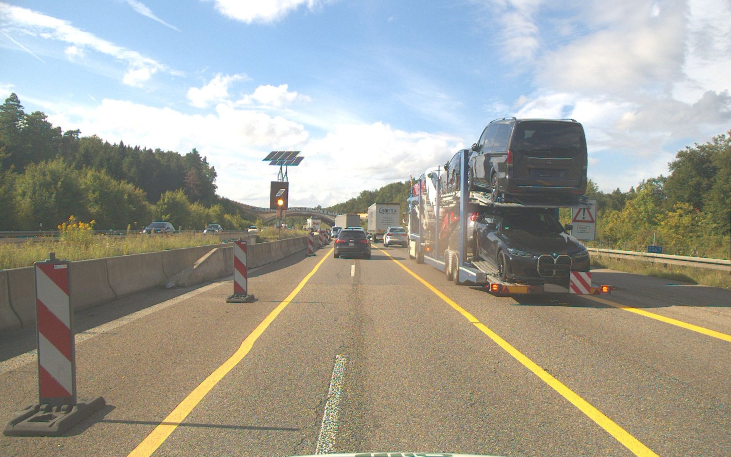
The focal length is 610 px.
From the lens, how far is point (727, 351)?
7983 millimetres

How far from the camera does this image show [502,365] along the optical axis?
6988mm

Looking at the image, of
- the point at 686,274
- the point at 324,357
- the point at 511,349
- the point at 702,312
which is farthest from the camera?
the point at 686,274

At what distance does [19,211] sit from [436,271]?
3821 centimetres

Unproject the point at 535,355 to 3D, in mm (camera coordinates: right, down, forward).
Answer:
(2022, 1534, 7584)

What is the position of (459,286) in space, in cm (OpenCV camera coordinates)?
(239, 158, 1665)

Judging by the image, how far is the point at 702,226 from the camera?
4353cm

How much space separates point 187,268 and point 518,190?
8.96m

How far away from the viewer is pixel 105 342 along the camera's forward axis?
4.81 metres

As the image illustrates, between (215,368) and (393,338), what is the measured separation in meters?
2.71

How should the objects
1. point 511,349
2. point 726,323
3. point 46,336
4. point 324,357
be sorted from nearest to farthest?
point 46,336 < point 324,357 < point 511,349 < point 726,323

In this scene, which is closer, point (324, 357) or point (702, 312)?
point (324, 357)

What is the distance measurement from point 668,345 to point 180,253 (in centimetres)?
1330

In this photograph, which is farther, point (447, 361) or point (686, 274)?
point (686, 274)

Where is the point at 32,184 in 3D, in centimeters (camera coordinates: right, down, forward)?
(-3057, -343, 5539)

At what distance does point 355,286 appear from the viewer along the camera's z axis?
1609 centimetres

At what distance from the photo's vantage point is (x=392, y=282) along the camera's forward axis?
56.8 feet

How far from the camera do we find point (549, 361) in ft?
23.9

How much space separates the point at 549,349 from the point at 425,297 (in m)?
5.76

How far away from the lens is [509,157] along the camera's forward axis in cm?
1312

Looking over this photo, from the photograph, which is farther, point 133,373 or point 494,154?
point 494,154

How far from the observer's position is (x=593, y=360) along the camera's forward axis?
24.0ft

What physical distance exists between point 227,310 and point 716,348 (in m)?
7.81
